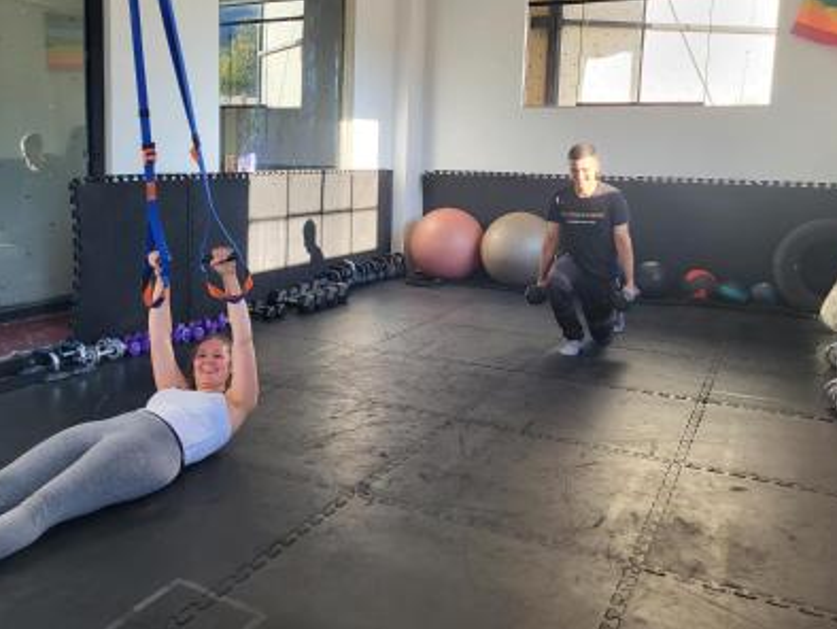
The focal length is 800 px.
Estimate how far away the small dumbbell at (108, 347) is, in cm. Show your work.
Endpoints: (94, 349), (126, 349)
Physical size: about 17.5 cm
Apparent size = 126 - 94 = 32 px
Distance = focal length * physical size / apparent size = 800 * 17.5 / 32 = 437.5 cm
